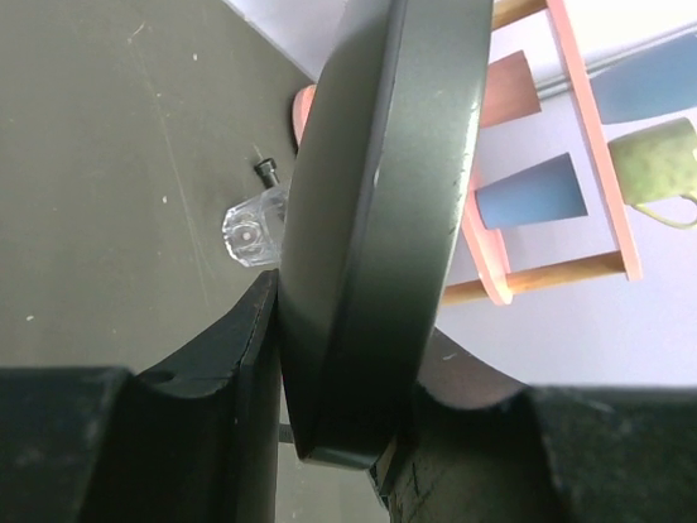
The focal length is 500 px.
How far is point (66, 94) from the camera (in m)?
0.38
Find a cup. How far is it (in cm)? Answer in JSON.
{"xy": [543, 193], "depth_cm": 63.7}
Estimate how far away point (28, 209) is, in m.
0.33
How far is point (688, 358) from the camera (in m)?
0.73
